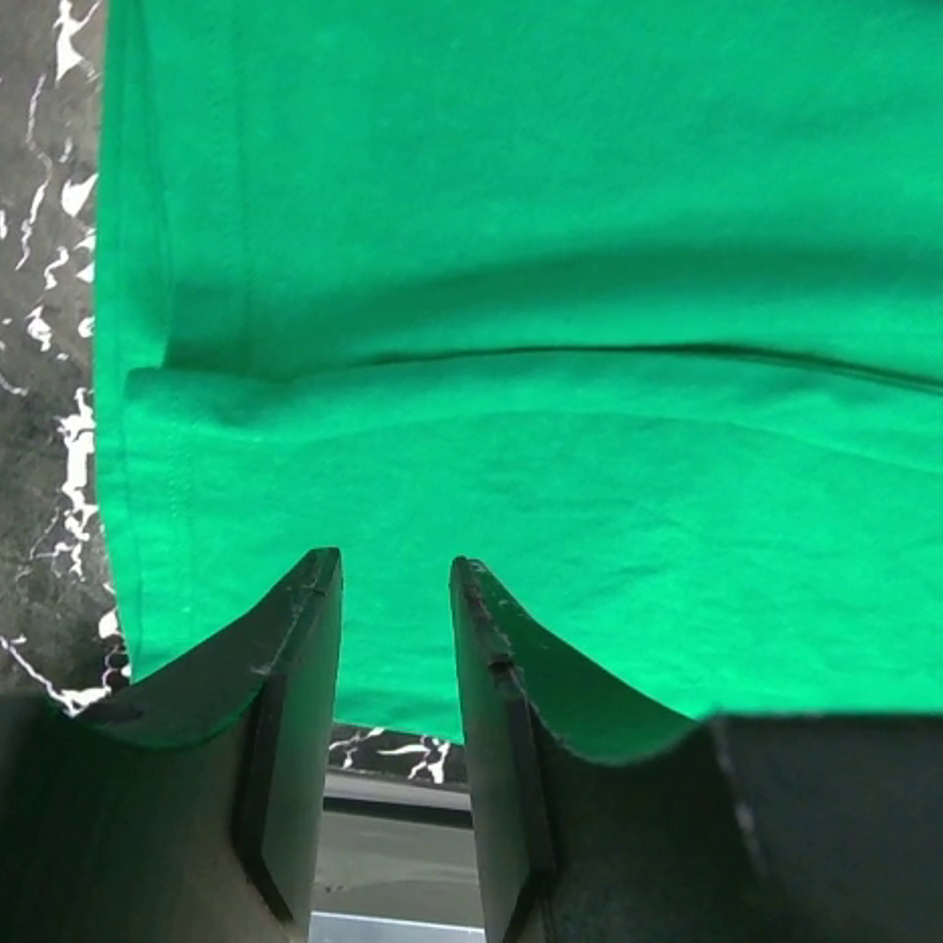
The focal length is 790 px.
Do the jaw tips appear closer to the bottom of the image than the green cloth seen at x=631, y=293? yes
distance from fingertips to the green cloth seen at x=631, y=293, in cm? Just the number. 10.8
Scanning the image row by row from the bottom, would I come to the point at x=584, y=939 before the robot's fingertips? yes
